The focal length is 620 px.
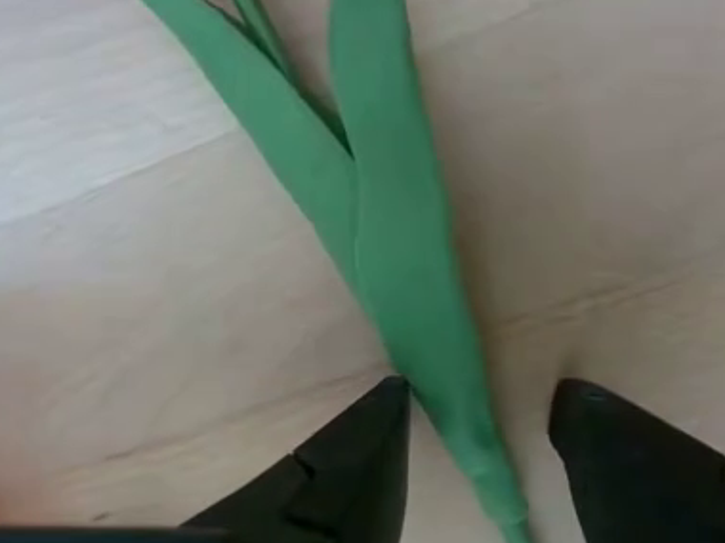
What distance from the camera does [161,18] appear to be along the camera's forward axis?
0.09 meters

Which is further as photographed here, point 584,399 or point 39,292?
point 39,292

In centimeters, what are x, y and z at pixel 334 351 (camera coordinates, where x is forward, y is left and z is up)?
(10.3, 0.4, -1.3)

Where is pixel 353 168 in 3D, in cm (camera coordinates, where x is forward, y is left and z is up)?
(9.2, 0.1, 1.5)

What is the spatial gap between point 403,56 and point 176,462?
0.08 m

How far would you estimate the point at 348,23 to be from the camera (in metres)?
0.09

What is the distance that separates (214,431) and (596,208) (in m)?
0.07

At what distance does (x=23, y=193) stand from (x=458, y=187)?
0.242ft

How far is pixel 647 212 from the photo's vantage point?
0.09m

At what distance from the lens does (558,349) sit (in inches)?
3.83

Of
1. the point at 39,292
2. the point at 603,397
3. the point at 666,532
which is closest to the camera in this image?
the point at 666,532

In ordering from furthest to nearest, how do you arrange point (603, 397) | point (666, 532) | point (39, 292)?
point (39, 292)
point (603, 397)
point (666, 532)

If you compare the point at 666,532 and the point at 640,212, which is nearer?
the point at 666,532

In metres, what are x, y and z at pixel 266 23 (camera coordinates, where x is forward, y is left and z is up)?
(0.091, 0.014, 0.035)

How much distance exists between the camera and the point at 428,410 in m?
0.10

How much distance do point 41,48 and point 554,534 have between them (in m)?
0.12

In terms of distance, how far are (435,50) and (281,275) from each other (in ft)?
0.14

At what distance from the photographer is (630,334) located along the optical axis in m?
0.10

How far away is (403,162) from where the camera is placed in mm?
91

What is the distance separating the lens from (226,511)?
0.06 meters

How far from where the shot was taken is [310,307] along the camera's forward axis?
0.10 metres

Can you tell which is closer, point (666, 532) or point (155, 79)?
point (666, 532)

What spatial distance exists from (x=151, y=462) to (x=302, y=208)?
2.16 inches
